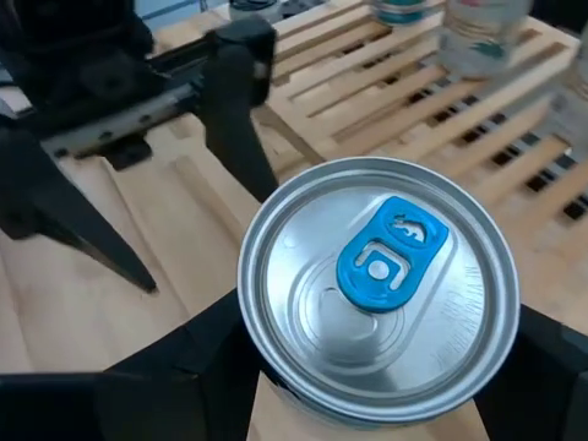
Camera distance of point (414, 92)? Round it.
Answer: 30 cm
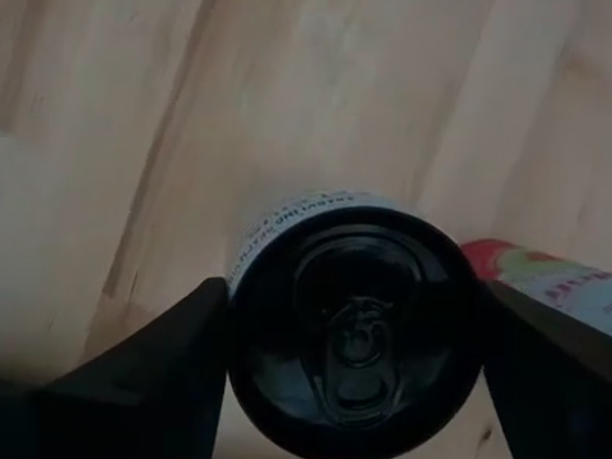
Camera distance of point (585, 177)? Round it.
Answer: 27 cm
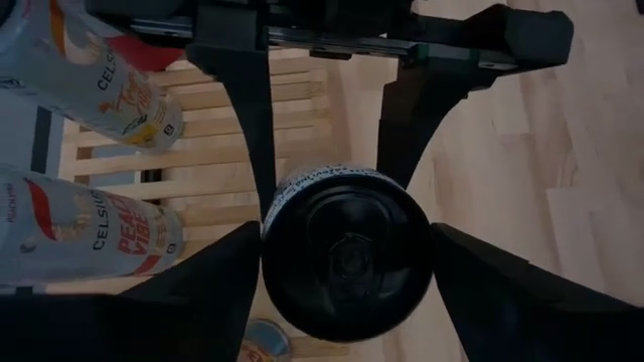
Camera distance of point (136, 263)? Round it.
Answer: 21 cm
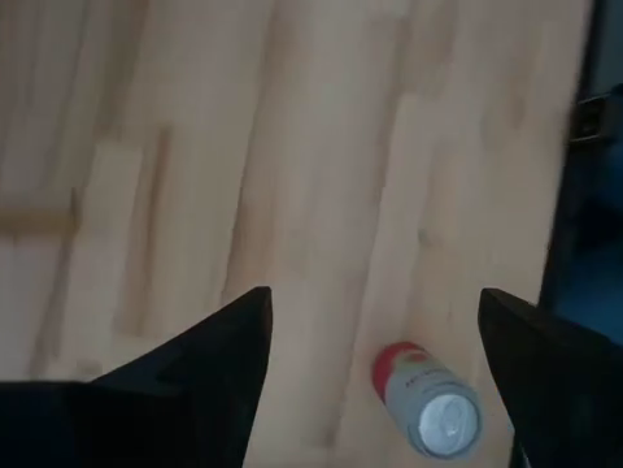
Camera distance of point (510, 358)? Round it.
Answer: 9 cm
